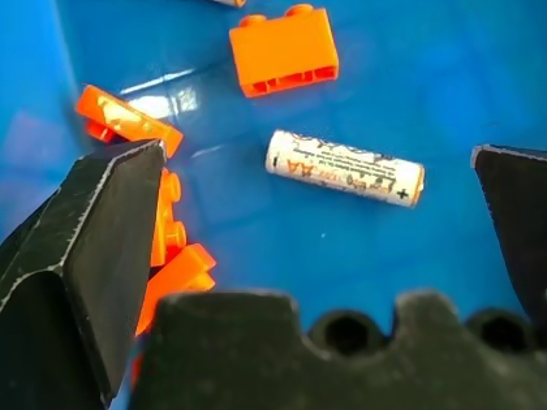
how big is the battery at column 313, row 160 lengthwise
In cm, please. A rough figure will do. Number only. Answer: 5
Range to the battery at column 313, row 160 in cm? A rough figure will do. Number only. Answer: 16
